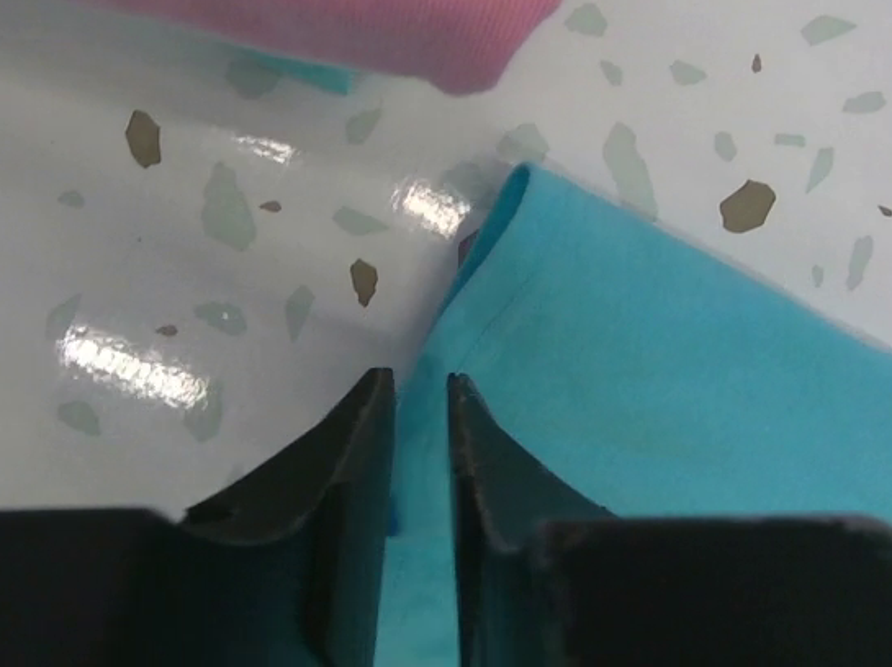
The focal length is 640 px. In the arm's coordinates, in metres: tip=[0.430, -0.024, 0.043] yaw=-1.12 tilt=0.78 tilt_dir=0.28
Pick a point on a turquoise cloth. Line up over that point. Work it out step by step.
Turquoise cloth: at (678, 389)
Going straight down, the gripper lands at: (408, 364)
Offset right in the image ≈ 0.079 m
Offset up in the image ≈ -0.011 m
Image right, in the arm's axes = (cos(yaw), sin(yaw)) = (cos(-1.12), sin(-1.12)) = (0.436, -0.900)
Image up, in the arm's axes = (-sin(yaw), cos(yaw)) = (0.900, 0.436)
Move = offset right · image right + offset up · image up = 0.079 · (0.436, -0.900) + (-0.011) · (0.900, 0.436) = (0.025, -0.076) m
Target = tip + move = (0.430, -0.024) + (0.025, -0.076) = (0.455, -0.100) m
Length of the move = √(0.025² + (-0.076)²) = 0.080 m
Already lined up (within 0.02 m)? 0.080 ≥ 0.02, so no
